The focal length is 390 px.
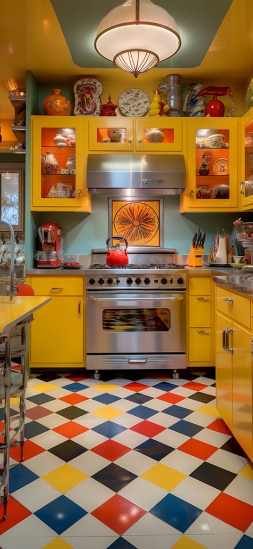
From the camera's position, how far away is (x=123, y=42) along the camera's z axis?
2203mm

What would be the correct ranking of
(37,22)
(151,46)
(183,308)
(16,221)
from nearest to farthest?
(151,46) → (37,22) → (183,308) → (16,221)

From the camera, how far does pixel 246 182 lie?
339cm

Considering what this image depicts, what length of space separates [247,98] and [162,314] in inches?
80.8

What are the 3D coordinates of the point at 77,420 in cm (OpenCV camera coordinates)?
(-31, 91, 246)

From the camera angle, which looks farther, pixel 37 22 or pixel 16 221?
pixel 16 221

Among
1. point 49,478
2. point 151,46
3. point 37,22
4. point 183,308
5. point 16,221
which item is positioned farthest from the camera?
point 16,221

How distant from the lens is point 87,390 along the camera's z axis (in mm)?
3037

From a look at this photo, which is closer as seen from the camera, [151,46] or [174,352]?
[151,46]

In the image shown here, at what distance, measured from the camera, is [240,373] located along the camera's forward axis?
1.91m

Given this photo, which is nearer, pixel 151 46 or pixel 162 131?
pixel 151 46

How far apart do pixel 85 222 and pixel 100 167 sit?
637mm

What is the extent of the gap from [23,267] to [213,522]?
2878 millimetres

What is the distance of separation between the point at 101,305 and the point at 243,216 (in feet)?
5.61

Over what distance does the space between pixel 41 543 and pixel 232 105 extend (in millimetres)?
3840

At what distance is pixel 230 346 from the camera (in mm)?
2068

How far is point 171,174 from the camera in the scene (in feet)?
11.5

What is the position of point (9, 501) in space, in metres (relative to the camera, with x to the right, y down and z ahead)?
(-0.49, 0.95, 1.64)

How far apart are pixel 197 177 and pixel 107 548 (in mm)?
3008

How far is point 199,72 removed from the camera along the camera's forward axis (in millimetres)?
3605

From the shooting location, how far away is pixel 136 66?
7.86 feet

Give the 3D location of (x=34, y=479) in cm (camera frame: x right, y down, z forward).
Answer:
(-42, 95, 181)

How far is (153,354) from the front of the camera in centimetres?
332
